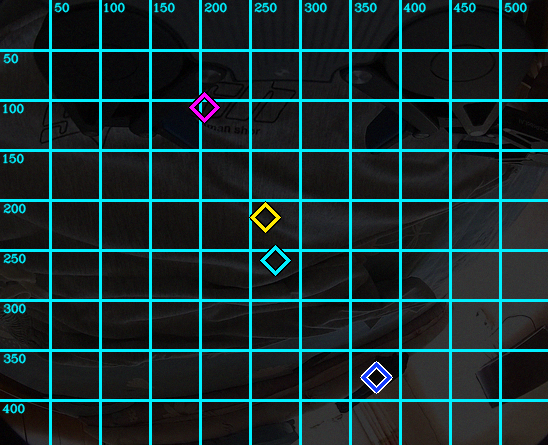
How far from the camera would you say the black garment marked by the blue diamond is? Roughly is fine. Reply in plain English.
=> I'd say 0.85 m.
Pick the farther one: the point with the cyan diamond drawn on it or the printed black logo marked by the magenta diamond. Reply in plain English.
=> My answer is the point with the cyan diamond drawn on it.
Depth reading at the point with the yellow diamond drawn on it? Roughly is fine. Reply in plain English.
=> 0.20 m from the camera.
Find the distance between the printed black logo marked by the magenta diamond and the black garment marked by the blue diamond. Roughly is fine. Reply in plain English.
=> I'd say 1.15 m.
